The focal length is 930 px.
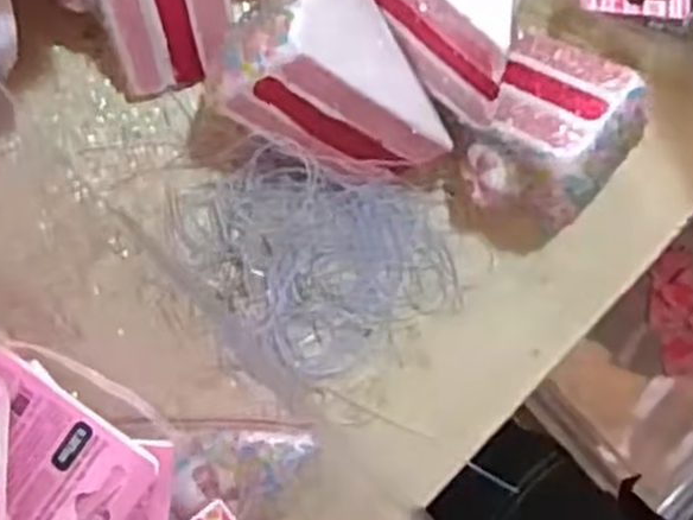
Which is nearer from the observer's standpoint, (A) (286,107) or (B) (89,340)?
(A) (286,107)

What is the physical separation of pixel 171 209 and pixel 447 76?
125 mm

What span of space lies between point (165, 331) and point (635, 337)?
91.8 centimetres

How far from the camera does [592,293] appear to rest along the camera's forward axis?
0.420 meters

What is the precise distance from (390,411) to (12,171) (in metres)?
0.186

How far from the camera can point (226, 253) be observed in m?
0.382

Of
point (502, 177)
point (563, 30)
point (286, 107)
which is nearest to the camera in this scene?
point (286, 107)

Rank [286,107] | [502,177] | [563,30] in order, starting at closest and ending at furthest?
[286,107] → [502,177] → [563,30]

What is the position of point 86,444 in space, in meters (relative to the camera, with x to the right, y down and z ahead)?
(-0.074, 0.052, 0.256)

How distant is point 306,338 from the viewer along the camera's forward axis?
39.1cm

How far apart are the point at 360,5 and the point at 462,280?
0.125 metres

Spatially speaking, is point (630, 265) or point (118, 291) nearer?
point (118, 291)

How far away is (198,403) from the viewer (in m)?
0.380

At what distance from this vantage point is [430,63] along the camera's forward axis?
0.355 metres

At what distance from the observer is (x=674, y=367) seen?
3.894 feet

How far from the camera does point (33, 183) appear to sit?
1.217 ft

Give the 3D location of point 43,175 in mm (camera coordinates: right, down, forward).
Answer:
(-123, -34, 372)

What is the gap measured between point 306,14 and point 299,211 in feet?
0.295

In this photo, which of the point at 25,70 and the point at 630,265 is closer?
the point at 25,70

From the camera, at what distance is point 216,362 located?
0.382 m

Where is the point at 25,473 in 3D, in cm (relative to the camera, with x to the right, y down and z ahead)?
(-9.1, 6.0, 25.6)

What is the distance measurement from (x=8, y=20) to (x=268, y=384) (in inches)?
6.80

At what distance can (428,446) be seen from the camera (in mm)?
403
